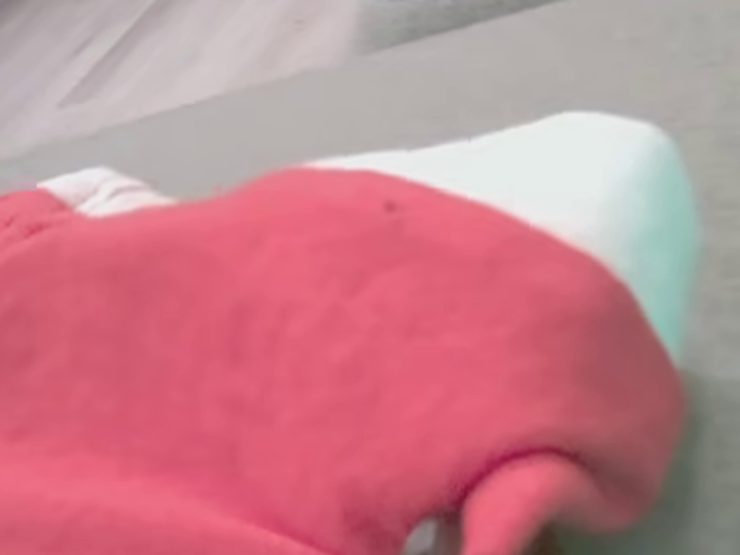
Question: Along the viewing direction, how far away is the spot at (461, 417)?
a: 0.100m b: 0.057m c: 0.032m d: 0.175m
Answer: a

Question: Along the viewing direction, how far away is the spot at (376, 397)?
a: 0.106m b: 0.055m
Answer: a

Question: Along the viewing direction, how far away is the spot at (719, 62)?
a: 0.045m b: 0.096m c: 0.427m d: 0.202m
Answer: d

